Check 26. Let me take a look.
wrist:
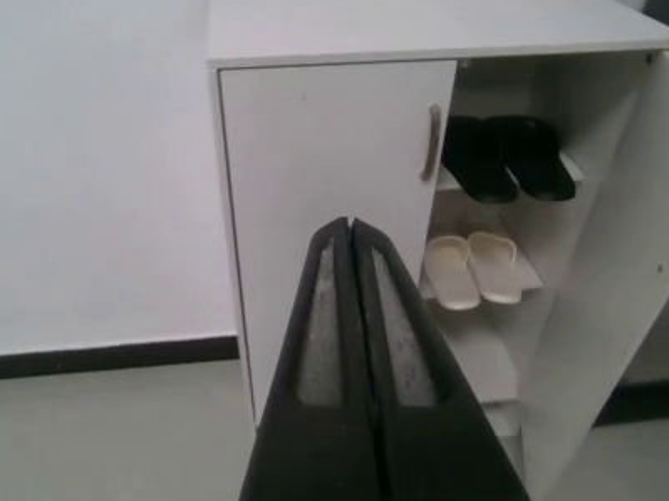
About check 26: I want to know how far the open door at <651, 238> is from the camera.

Roughly 0.748 meters

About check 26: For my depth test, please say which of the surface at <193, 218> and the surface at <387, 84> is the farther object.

The surface at <193, 218>

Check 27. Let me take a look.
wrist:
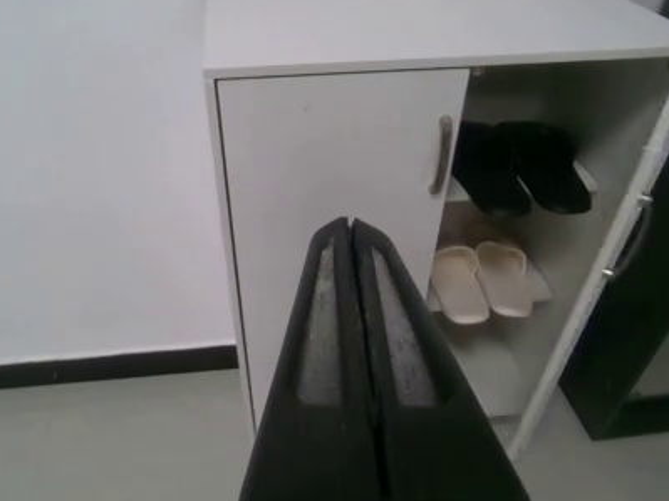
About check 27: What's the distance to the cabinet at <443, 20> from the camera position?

Roughly 0.674 meters

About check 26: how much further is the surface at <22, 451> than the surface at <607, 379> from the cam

Roughly 0.267 meters

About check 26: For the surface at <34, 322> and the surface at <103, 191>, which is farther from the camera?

The surface at <34, 322>

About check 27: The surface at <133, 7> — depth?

Roughly 0.787 meters

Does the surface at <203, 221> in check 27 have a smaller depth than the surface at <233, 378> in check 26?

Yep

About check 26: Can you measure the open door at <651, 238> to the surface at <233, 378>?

Roughly 0.910 meters

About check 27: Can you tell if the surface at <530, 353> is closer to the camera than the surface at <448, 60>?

Nope

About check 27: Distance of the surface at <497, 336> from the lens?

Roughly 1.228 meters

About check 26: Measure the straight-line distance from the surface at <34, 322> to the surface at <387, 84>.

Roughly 0.971 meters

